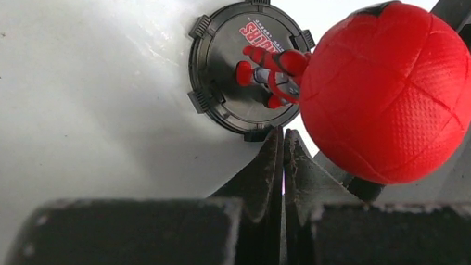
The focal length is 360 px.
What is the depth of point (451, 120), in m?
0.07
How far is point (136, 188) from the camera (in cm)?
12.4
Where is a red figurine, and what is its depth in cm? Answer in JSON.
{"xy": [388, 96], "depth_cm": 6.6}
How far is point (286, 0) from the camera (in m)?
0.16
